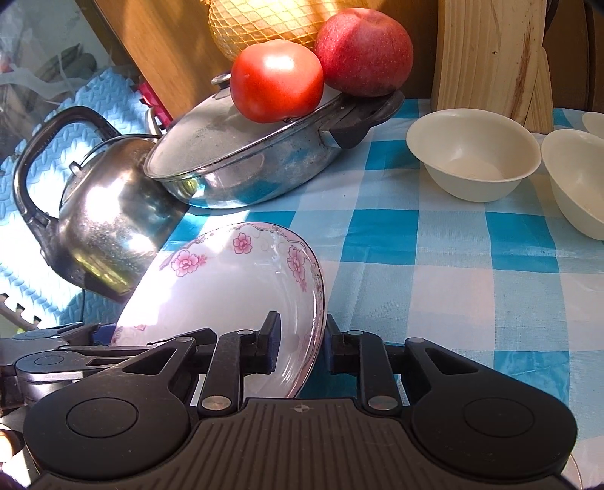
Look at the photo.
What's the depth to the spot at (410, 64) (inches)? Just the number. Answer: 7.1
Estimate how far the spot at (142, 177) lies from the spot at (402, 127) in the physical scene. [inches] Just the number. Answer: 12.8
Find the distance between the spot at (255, 167) and the camera. [inches] Just the number. Answer: 8.7
which of the spot at (402, 127) and the spot at (226, 275) does the camera see from farther away Answer: spot at (402, 127)
